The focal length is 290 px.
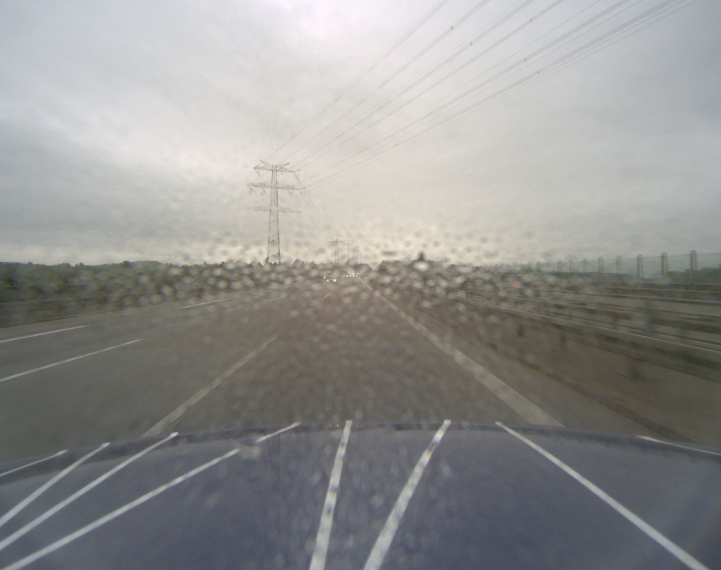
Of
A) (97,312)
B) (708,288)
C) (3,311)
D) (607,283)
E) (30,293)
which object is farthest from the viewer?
(607,283)

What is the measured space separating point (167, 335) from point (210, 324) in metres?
1.93

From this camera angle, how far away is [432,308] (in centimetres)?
1405

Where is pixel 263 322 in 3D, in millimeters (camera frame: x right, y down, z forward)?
(-3795, 1424, 11203)

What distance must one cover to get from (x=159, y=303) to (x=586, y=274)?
40.9 m

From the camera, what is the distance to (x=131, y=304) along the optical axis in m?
18.3

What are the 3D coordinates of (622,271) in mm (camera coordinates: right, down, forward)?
(24745, -1289, 28579)

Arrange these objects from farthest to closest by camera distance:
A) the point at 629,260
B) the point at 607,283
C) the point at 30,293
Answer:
1. the point at 607,283
2. the point at 629,260
3. the point at 30,293

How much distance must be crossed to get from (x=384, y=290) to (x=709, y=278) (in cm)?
2432

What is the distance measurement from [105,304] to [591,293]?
2548cm

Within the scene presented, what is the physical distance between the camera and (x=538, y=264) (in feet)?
133

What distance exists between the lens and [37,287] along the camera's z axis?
45.0 feet

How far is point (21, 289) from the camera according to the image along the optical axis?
12.9m

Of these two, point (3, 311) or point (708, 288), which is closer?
point (3, 311)

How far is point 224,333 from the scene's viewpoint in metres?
9.06

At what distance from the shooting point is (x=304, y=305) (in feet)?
55.0

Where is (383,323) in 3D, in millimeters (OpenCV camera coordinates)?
(752, 1335, 10412)

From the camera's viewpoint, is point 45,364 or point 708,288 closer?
point 45,364

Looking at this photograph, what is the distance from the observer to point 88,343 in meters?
7.99

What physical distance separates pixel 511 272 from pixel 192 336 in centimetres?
4905

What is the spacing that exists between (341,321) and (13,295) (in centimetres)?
1511

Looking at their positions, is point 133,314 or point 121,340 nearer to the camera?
point 121,340

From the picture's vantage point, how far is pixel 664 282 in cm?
2488
